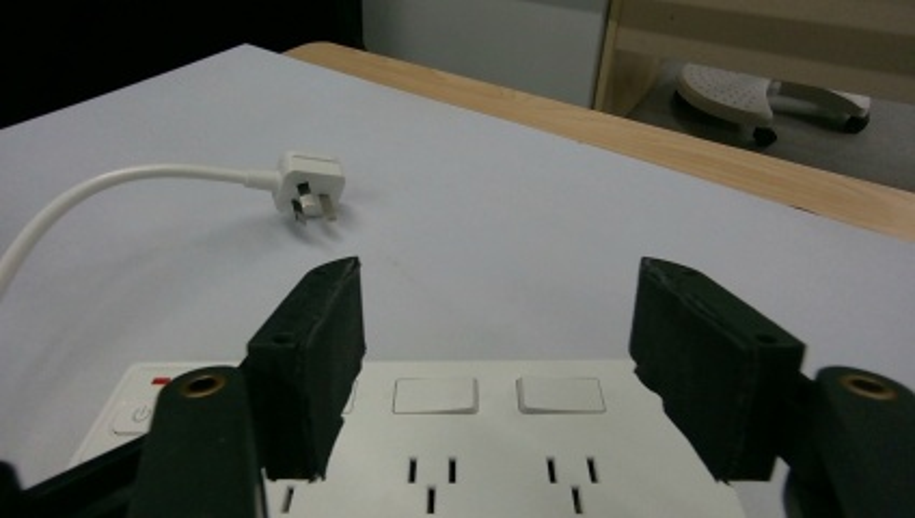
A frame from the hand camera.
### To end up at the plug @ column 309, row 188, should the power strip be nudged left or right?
left

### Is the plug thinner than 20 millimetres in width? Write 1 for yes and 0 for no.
0

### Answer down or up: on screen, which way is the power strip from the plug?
down

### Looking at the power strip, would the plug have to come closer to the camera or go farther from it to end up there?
closer

